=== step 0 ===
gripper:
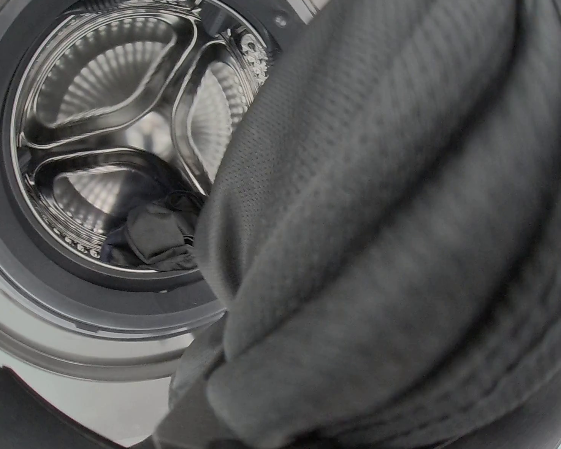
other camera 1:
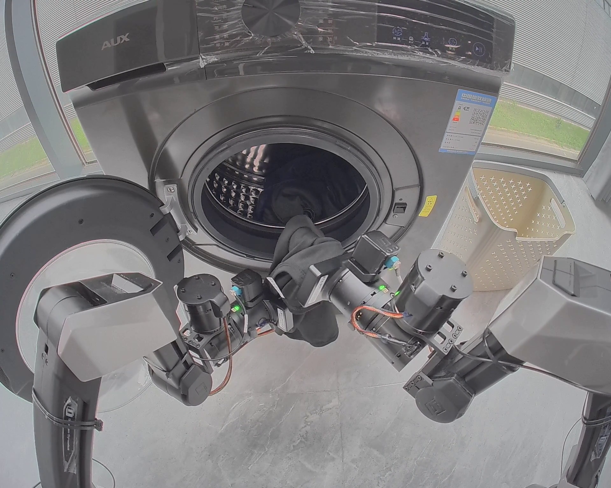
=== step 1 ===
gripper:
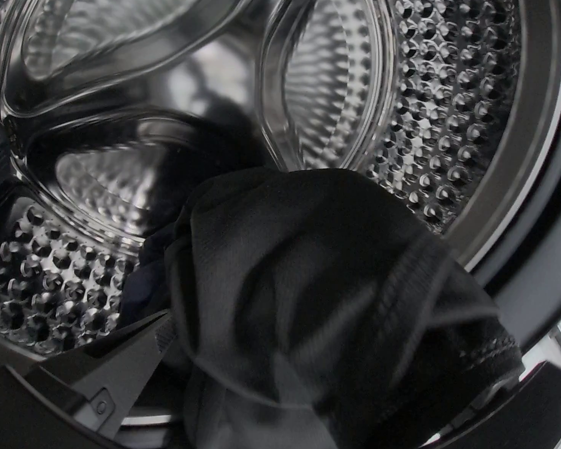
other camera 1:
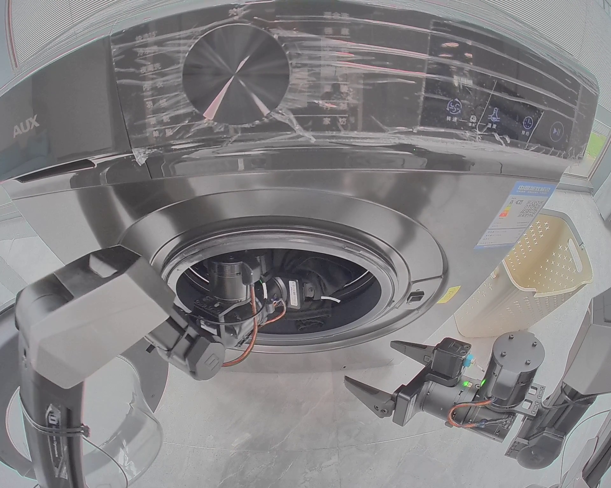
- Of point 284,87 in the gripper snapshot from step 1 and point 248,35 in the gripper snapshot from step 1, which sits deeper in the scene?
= point 284,87 in the gripper snapshot from step 1
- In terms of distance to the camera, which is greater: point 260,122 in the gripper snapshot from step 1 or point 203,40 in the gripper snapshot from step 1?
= point 260,122 in the gripper snapshot from step 1
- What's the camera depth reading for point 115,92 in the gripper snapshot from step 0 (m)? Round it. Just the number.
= 0.22
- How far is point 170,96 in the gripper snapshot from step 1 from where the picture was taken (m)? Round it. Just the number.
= 0.14
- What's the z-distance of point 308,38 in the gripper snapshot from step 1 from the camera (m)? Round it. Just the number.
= 0.14
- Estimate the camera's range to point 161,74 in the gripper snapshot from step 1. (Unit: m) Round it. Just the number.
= 0.12
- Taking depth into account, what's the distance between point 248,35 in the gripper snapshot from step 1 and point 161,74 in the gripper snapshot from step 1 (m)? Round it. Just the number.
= 0.08
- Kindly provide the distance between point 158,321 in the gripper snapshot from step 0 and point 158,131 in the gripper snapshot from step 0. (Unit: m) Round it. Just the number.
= 0.32
